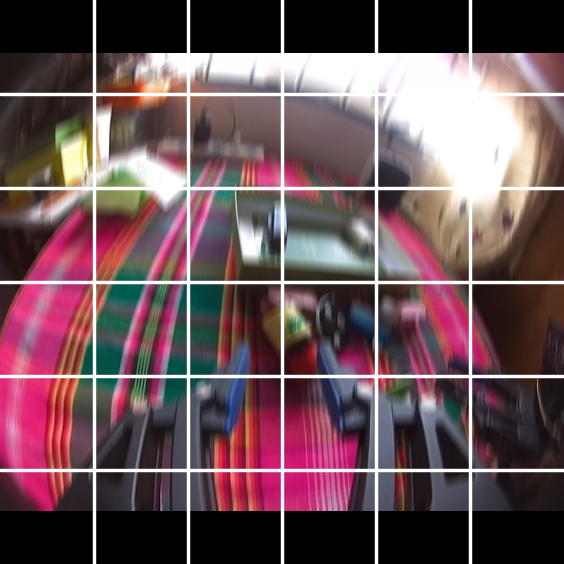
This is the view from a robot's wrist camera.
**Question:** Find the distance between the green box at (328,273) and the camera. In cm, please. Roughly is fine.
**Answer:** 20

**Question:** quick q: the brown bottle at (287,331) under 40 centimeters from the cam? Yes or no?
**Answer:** yes

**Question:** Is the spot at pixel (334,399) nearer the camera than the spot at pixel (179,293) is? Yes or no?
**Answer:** yes

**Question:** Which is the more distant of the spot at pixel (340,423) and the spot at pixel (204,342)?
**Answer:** spot at pixel (204,342)

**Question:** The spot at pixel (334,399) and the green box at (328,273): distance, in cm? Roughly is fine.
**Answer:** 14

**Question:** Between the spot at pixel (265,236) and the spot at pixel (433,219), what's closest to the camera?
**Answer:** spot at pixel (265,236)

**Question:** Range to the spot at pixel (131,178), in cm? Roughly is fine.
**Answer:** 19

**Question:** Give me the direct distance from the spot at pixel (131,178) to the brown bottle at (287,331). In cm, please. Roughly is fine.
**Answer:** 25

